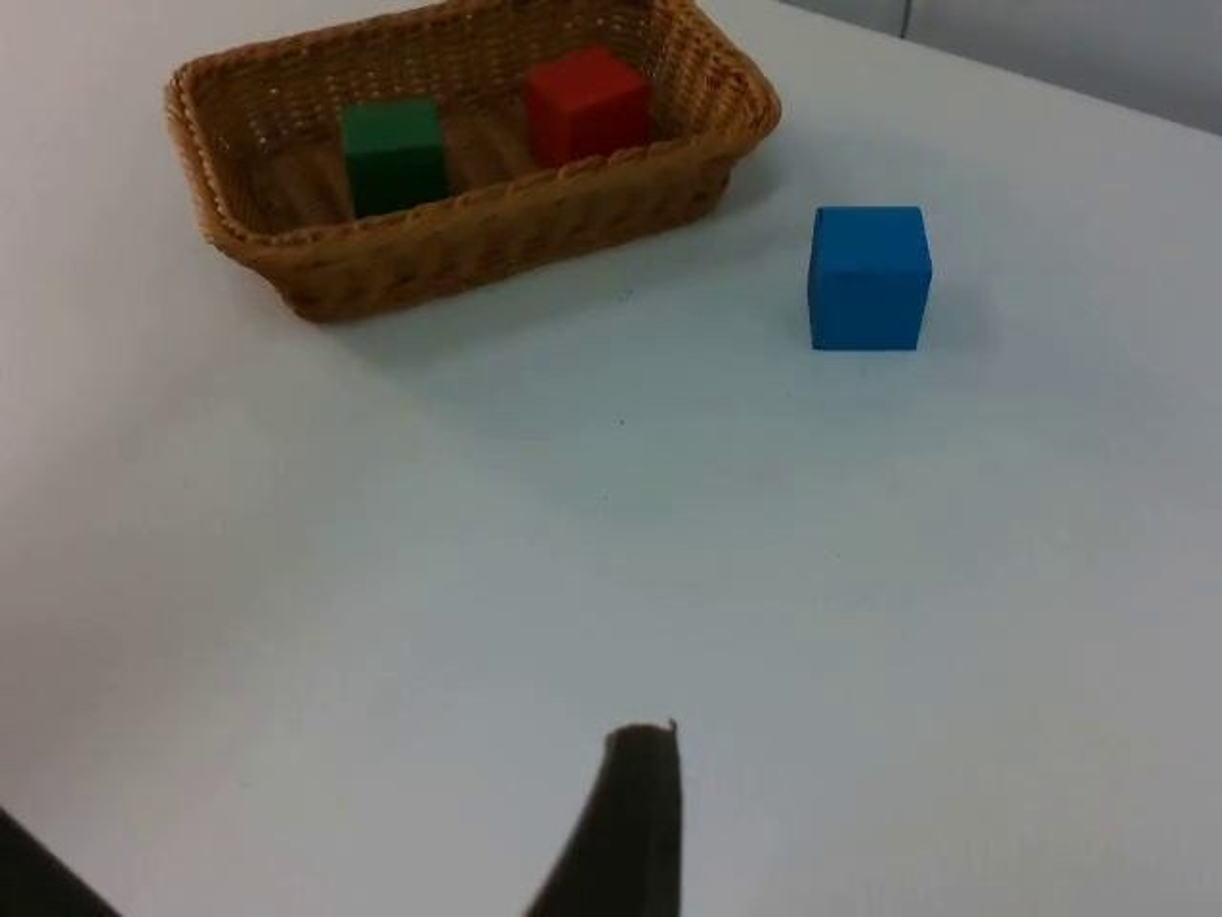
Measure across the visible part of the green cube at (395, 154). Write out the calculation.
Real span: about 4.8 cm
Edge pixels: (345, 162), (444, 148)
Apparent span = sqrt((444 - 345)^2 + (162 - 148)^2) = 100 px
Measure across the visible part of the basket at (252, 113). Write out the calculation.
Real span: about 29.0 cm
Edge pixels: (198, 208), (757, 68)
Apparent span = sqrt((757 - 198)^2 + (208 - 68)^2) = 576 px
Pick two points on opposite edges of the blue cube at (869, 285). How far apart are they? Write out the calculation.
Real span: about 6.6 cm
Edge pixels: (869, 207), (869, 348)
Apparent span = 348 - 207 = 141 px
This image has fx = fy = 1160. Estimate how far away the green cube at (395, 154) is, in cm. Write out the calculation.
Distance from the camera = focal length * real span / apparent span = 1160 * 4.8 / 100 = 55.7 cm
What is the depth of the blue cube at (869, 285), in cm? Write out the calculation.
Distance from the camera = focal length * real span / apparent span = 1160 * 6.6 / 141 = 54.3 cm
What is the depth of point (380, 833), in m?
0.410
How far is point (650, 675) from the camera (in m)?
0.449
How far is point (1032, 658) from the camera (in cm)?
44.8
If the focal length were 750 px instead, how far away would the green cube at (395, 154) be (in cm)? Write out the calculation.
Distance from the camera = focal length * real span / apparent span = 750 * 4.8 / 100 = 36.0 cm
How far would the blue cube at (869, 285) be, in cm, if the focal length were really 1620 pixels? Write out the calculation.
Distance from the camera = focal length * real span / apparent span = 1620 * 6.6 / 141 = 75.8 cm
